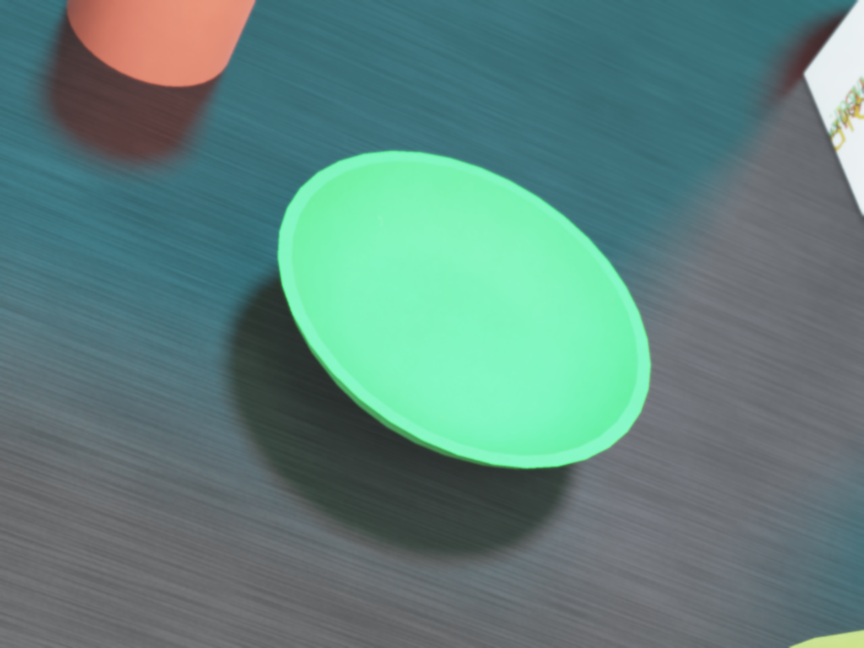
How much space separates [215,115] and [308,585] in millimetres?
135

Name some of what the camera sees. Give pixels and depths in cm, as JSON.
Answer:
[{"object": "bowl", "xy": [462, 310], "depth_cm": 42.7}]

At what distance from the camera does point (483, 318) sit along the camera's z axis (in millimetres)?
428

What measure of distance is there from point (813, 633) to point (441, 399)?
0.102 meters

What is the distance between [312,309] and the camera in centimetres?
39.9

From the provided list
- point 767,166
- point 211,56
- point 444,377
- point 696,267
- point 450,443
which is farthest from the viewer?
point 767,166

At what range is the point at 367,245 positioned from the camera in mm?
426

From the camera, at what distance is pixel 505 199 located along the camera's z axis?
44.0 centimetres

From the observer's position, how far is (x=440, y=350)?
0.415 m

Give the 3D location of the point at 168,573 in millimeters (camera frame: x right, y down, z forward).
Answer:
(-52, 49, 349)

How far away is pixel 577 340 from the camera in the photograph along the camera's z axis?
1.411 ft

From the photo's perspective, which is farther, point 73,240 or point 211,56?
point 211,56

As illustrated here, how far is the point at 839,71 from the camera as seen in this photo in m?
0.552

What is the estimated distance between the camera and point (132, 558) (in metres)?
0.348

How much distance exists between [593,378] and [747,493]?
0.049m

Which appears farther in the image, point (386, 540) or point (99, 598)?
point (386, 540)

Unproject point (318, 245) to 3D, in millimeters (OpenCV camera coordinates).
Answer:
(-26, -18, 412)

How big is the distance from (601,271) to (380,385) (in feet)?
0.227
